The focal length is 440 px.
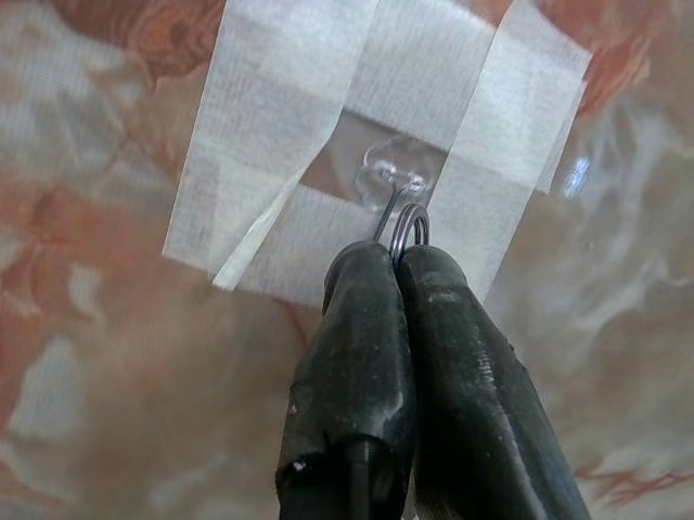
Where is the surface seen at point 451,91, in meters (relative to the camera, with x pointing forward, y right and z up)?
(0.122, 0.030, 0.045)

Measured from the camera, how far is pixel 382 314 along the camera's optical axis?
2.65 inches

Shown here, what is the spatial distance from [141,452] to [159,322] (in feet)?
0.15

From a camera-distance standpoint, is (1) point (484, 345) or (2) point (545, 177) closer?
(1) point (484, 345)

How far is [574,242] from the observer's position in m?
0.15

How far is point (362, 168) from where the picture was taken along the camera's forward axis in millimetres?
123

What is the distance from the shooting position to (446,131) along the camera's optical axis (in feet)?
0.41

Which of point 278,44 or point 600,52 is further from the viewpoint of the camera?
point 600,52

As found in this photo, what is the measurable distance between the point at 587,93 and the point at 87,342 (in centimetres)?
16.4

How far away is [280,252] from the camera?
126 millimetres

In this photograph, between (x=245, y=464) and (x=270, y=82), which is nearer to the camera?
(x=270, y=82)

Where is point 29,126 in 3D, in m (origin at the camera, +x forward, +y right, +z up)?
(0.102, -0.073, 0.030)

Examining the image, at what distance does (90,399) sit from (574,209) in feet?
0.54

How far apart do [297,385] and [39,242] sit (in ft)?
0.29

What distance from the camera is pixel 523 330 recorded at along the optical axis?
0.16m

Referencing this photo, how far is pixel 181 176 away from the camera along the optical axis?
0.11 m

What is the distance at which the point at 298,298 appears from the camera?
0.13 metres

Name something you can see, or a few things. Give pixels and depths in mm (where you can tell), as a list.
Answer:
- taped hook (389, 183): 126 mm
- wire key ring (405, 229)
